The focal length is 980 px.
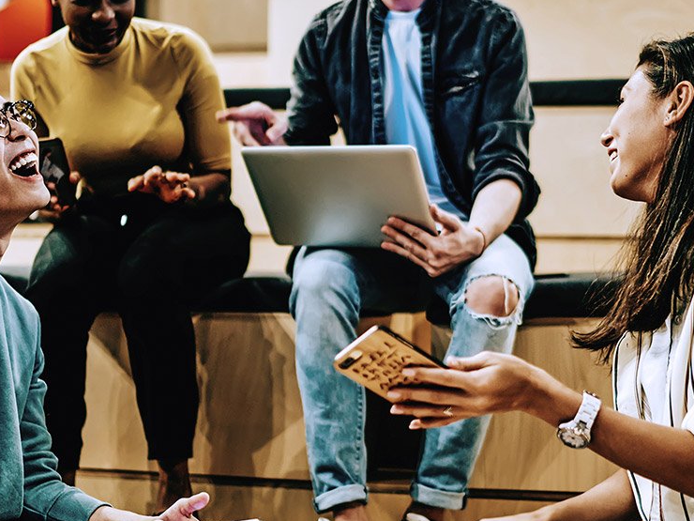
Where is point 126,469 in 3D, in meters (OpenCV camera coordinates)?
(-0.47, 0.44, 2.07)

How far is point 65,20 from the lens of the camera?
199cm

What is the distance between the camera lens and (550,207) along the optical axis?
2717mm

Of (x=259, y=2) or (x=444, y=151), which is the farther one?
(x=259, y=2)

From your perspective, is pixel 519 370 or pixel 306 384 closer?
pixel 519 370

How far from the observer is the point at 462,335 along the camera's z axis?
5.55 feet

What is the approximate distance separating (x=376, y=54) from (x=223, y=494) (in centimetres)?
97

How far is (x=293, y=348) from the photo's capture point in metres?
2.01

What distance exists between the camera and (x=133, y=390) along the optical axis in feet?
6.81

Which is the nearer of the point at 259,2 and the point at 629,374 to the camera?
the point at 629,374

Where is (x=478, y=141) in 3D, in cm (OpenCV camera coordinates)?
(27, -24, 196)

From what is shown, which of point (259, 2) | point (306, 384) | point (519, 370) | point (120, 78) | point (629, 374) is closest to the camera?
point (519, 370)

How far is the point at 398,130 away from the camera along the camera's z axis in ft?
6.69

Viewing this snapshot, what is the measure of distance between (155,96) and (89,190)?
24cm

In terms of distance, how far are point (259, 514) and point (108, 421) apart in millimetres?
379

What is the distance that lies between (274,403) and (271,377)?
52 mm

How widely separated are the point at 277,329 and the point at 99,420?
0.43 metres

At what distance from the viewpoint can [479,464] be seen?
1.94m

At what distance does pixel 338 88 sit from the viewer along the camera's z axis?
2.08 m

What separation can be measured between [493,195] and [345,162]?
13.5 inches

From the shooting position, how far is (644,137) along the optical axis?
3.72 feet

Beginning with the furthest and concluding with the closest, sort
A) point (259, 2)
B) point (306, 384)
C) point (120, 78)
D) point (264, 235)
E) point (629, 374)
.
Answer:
point (259, 2), point (264, 235), point (120, 78), point (306, 384), point (629, 374)

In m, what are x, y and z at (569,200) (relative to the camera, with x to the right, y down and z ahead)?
(0.62, -0.17, 2.70)
